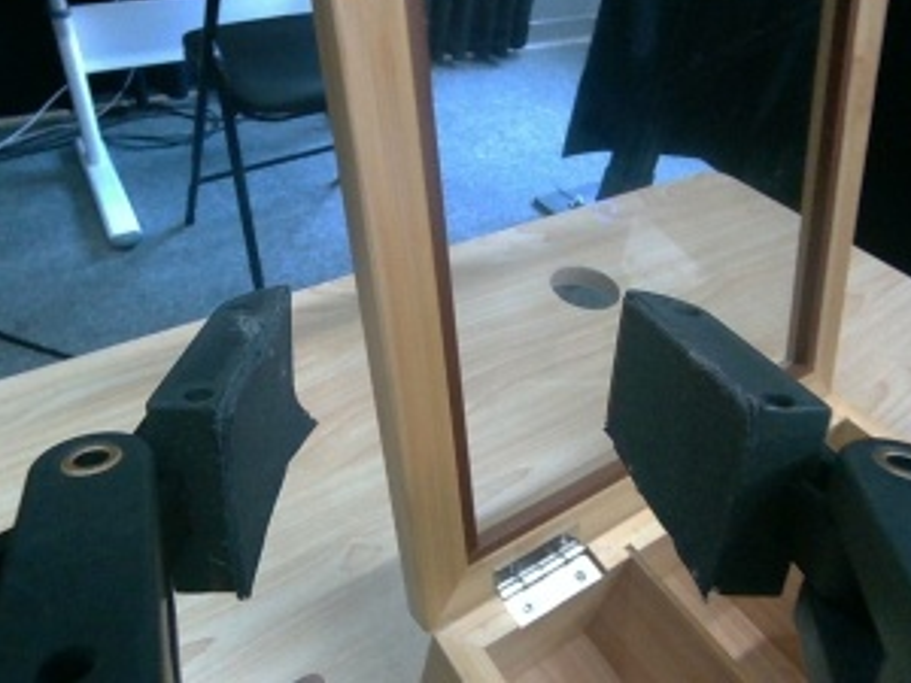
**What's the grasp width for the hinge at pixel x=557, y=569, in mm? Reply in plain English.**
The hinge at pixel x=557, y=569 is approximately 18 mm in width.

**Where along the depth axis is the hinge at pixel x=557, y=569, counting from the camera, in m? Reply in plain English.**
The z-distance from the camera to the hinge at pixel x=557, y=569 is 0.232 m.

